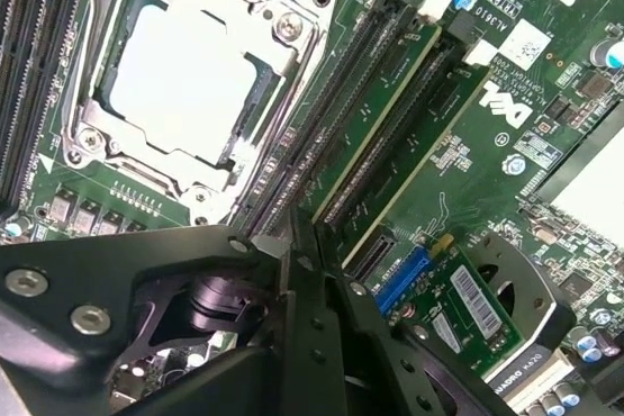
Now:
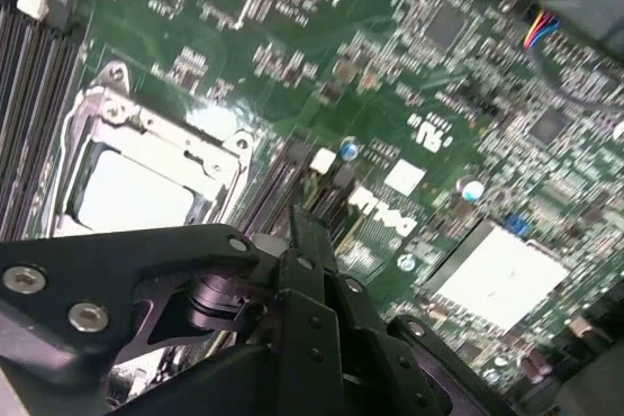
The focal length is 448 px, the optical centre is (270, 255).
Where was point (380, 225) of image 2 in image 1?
[486, 113]
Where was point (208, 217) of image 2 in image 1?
[271, 104]
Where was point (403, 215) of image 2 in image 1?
[516, 99]
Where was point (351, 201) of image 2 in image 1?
[468, 61]
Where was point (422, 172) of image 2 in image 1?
[547, 38]
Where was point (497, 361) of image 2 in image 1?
[609, 298]
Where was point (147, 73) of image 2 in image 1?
out of view
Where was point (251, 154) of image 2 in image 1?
[332, 13]
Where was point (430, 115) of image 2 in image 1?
out of view
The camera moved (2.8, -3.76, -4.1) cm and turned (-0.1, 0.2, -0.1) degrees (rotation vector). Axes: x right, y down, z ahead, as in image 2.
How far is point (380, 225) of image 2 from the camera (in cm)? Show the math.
In image 1: (486, 113)
Lens distortion: small
With the camera's turn undone = (486, 113) rotated by (0.1, -0.2, 0.1) degrees = (484, 113)
Parallax in y = 113 - 225 = -112 px
Pixels from centre = 113 - 255 = -142 px
Depth = (focal length * move down - pixels from centre * move ahead) / parallax = (448 * (-3.76) - (-142) * (-4.1)) / (-112) = (-1684.48 - 582.2) / (-112) = -2266.68 / (-112) = 20.2 cm
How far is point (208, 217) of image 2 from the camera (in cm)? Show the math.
In image 1: (271, 104)
Lens distortion: small
With the camera's turn undone = (271, 104) rotated by (0.1, -0.2, 0.1) degrees = (270, 103)
Parallax in y = 103 - 217 = -114 px
Pixels from centre = 103 - 255 = -152 px
Depth = (focal length * move down - pixels from centre * move ahead) / parallax = (448 * (-3.76) - (-152) * (-4.1)) / (-114) = (-1684.48 - 623.2) / (-114) = -2307.68 / (-114) = 20.2 cm
